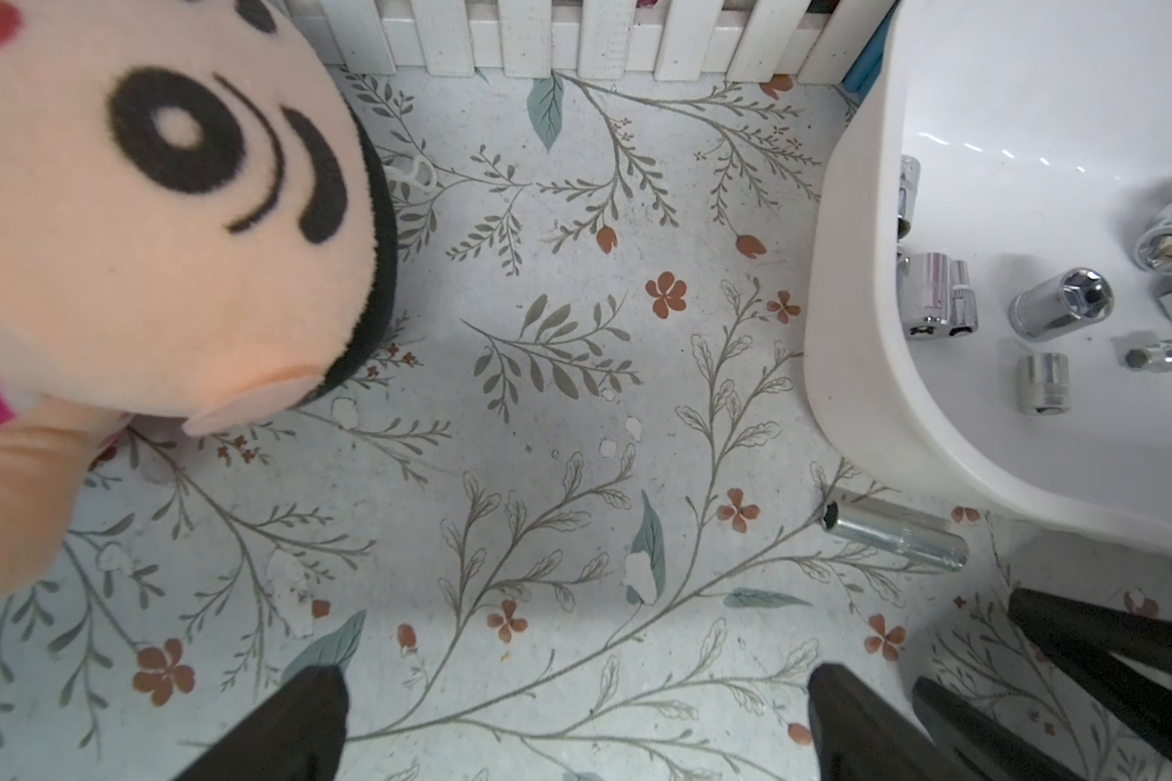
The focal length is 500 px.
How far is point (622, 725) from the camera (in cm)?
16.0
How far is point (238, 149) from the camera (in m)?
0.101
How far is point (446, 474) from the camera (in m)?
0.172
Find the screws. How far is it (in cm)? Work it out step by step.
Pixel: (1061, 303)
Edges: (1050, 278), (1070, 331)
Size in pixels = sqrt((1070 - 1050)^2 + (331 - 278)^2) = 57 px
Physical size: about 1.9 cm
Distance from the camera = focal length * physical size / size in pixels = 500 * 1.9 / 57 = 16.7 cm
